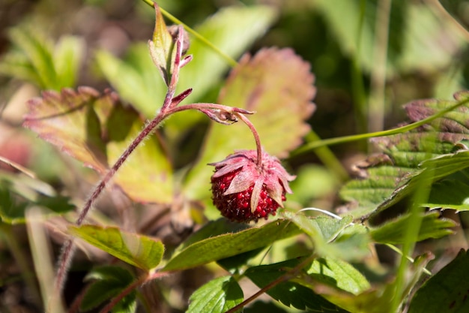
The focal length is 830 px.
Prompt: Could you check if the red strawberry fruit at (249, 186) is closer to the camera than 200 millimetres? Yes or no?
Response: yes

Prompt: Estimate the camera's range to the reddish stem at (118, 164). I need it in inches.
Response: 4.8 inches

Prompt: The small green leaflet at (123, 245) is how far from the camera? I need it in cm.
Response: 11.5 centimetres

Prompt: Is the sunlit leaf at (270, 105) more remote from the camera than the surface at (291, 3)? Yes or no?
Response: no

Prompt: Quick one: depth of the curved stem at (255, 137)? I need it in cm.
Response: 12.0 centimetres

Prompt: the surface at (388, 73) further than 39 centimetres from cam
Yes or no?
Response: no

